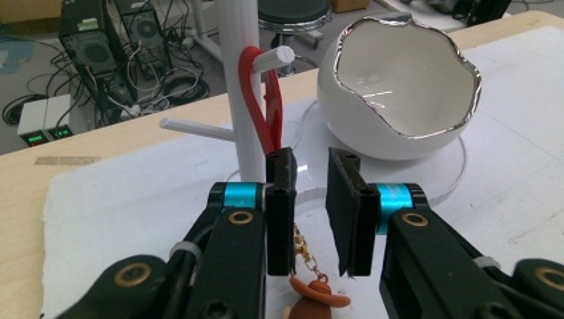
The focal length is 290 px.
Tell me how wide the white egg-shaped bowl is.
12.5 centimetres
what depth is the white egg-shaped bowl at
29.7 centimetres
